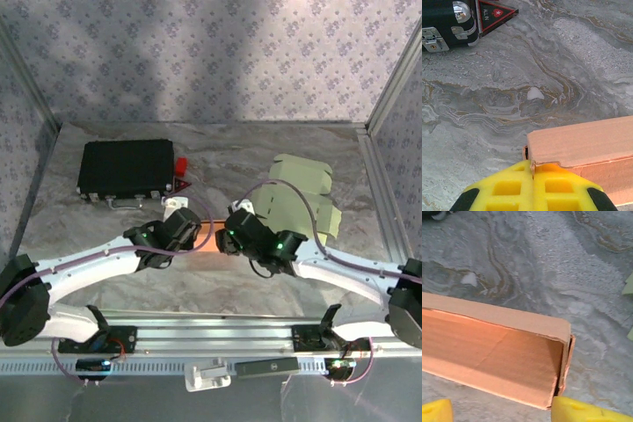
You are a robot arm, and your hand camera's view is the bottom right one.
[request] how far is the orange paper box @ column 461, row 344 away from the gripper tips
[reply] 51 mm
